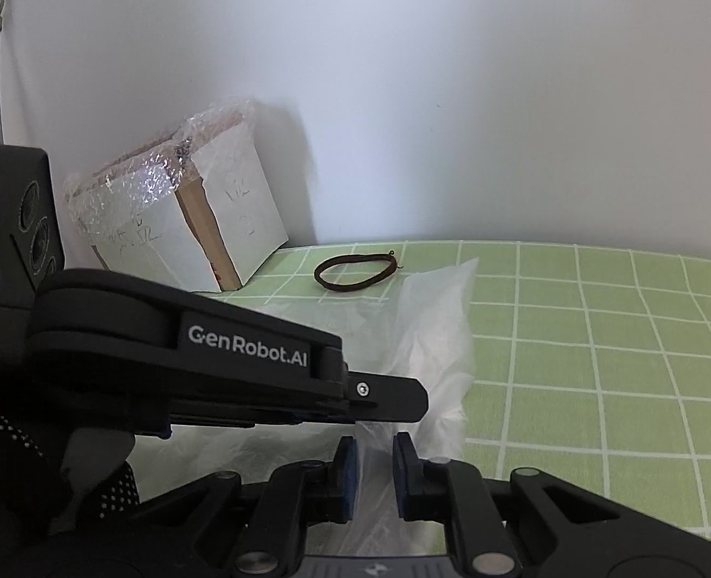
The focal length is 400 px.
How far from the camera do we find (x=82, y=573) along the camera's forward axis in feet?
0.127

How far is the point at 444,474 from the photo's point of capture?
8.7 centimetres

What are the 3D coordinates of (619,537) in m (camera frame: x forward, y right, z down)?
(0.047, 0.046, 0.041)

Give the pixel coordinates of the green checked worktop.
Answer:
[644,369]

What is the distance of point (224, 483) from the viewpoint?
0.253 ft

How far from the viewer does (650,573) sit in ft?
0.118

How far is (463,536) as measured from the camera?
0.056 m

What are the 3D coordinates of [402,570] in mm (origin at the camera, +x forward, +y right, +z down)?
(48, 7, 42)

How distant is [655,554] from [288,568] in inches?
2.43

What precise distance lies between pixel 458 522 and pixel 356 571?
2.3 centimetres

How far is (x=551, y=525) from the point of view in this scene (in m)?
0.055

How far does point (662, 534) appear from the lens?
0.145 feet

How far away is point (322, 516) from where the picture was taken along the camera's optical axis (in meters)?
0.083

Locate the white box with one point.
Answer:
(198, 229)

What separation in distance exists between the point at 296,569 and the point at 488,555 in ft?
0.101
